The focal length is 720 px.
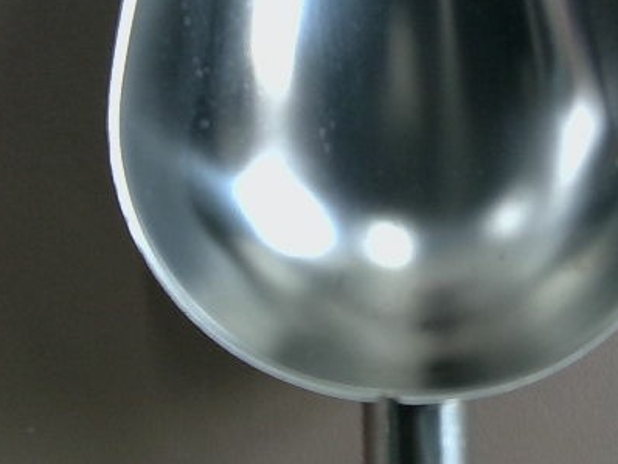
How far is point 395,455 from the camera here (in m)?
0.108

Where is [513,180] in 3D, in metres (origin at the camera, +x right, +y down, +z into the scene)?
(0.037, -0.009, 0.126)

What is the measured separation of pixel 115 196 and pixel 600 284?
103 mm

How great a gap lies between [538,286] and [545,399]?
4.8 centimetres

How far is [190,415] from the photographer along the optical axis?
6.53 inches

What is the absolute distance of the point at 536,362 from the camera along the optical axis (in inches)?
4.74

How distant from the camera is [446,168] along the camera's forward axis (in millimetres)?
127

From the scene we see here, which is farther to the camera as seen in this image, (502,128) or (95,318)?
(95,318)

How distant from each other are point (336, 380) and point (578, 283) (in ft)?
0.148

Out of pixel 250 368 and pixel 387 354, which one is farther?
pixel 250 368

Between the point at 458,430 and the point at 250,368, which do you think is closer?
the point at 458,430

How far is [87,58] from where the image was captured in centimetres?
16.0

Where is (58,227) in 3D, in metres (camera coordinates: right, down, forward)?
(-0.055, -0.001, 0.164)

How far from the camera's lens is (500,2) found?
13.1 centimetres

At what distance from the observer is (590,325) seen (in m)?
0.121

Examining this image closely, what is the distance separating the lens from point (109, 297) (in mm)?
165

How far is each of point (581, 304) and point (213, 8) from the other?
0.263ft

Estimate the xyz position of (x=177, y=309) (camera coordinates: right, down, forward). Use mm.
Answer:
(-29, 17, 164)

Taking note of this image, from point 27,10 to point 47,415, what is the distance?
0.089 m

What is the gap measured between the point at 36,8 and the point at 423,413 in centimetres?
11.9

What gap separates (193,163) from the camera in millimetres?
122
